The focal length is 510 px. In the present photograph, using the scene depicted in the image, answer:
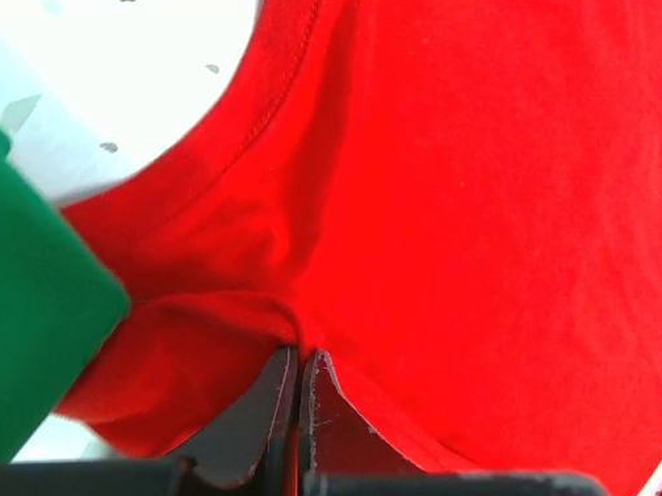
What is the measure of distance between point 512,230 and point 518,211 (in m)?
0.010

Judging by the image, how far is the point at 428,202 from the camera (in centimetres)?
23.6

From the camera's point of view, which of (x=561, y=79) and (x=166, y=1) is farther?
(x=561, y=79)

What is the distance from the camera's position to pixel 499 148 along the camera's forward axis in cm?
25.2

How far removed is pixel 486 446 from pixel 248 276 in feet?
0.712

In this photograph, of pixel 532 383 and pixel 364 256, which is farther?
pixel 532 383

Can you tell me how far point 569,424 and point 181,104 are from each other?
1.165 ft

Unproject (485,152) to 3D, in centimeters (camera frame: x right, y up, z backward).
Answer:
(7.4, 4.5, -24.7)

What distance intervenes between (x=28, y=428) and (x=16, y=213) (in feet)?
0.181

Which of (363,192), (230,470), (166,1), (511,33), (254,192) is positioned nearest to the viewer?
(230,470)

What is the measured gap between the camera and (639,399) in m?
0.434

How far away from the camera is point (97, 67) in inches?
5.94

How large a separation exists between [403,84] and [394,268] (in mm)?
80

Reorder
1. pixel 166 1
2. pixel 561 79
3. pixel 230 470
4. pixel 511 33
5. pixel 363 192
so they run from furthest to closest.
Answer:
pixel 561 79, pixel 511 33, pixel 363 192, pixel 166 1, pixel 230 470

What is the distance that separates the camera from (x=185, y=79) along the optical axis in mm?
166

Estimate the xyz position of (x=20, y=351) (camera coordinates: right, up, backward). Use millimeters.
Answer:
(-76, -25, -124)

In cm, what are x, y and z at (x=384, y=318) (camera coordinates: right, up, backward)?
(2.5, -3.3, -24.2)

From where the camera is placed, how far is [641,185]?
1.098 feet

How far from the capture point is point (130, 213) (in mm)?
164

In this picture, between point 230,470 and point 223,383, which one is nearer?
point 230,470

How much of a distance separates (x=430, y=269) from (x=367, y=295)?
0.037 m

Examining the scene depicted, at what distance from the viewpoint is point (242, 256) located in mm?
188

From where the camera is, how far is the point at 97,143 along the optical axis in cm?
15.6
